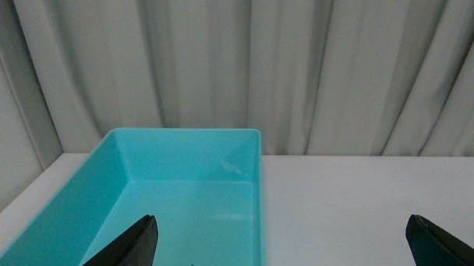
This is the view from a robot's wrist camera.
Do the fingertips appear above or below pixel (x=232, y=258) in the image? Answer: Above
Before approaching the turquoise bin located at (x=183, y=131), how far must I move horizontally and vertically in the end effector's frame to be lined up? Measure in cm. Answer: Left: 11.5 cm, down: 15.5 cm
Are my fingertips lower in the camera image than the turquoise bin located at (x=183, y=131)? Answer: Yes
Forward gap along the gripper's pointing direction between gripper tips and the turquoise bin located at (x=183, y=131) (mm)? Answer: Approximately 378 mm
